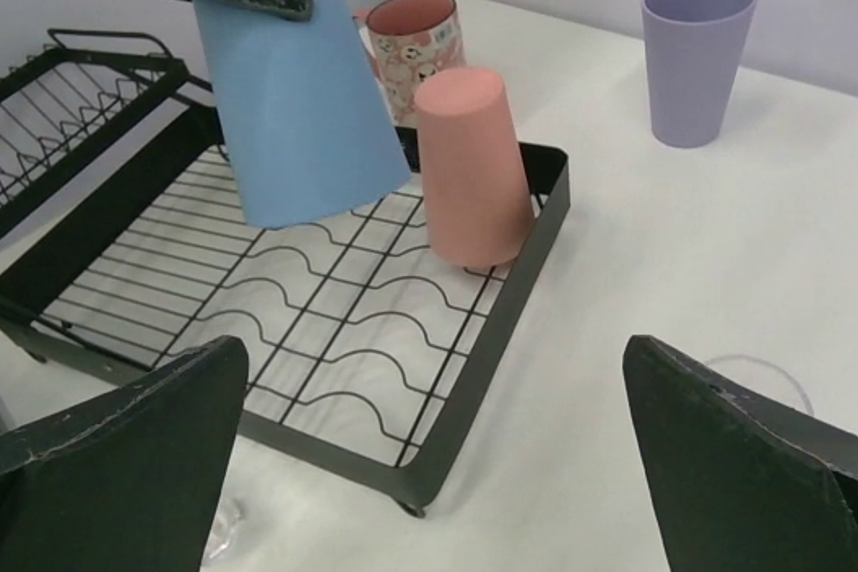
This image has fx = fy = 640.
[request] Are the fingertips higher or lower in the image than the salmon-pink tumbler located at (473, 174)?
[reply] lower
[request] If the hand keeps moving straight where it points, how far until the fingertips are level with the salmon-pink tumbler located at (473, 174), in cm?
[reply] 24.2 cm
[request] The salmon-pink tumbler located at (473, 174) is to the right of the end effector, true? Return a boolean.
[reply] true
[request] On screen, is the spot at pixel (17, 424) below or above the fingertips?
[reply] below
